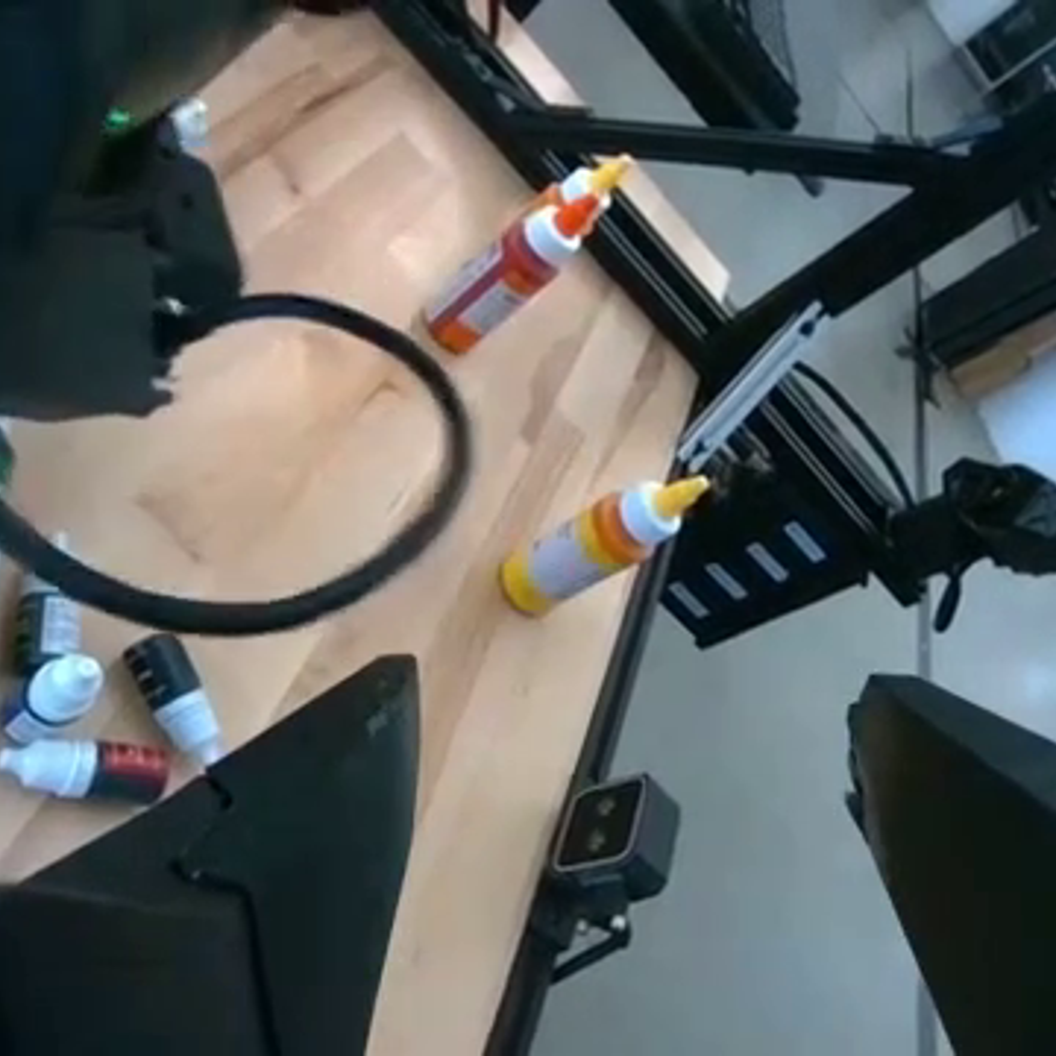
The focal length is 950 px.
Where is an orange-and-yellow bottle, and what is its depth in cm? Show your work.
Pixel: (605, 541)
Opposite edges: (503, 591), (709, 485)
Apparent size = √((709 - 503)² + (591 - 485)²) = 232 px
Real size ≈ 11.6 cm
Distance = focal length × real size / apparent size = 950 × 11.6 / 232 = 47.5 cm
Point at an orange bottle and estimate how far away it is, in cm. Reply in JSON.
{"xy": [523, 262], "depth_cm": 47.8}
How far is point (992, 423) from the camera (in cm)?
392.2
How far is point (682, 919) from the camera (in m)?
1.623
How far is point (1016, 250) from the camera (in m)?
3.601
